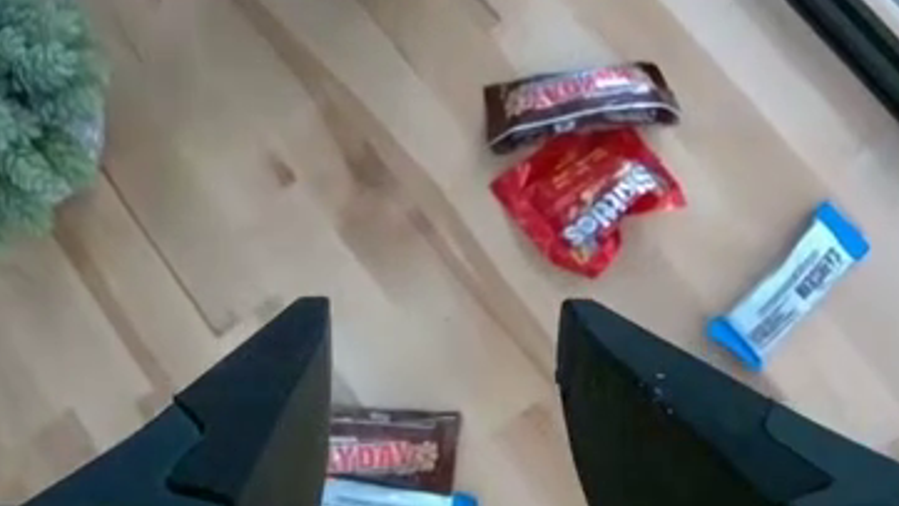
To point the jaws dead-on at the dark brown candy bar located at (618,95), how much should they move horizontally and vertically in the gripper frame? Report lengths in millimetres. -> right by 107 millimetres / down by 37 millimetres
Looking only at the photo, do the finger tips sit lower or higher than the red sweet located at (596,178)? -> lower
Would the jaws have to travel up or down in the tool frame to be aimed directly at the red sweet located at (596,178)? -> down
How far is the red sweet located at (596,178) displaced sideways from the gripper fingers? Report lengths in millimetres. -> right by 97 millimetres
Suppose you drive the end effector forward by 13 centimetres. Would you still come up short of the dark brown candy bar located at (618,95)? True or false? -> true
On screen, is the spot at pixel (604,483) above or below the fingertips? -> below
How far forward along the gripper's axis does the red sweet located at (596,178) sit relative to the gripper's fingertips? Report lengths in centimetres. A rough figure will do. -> 30 centimetres
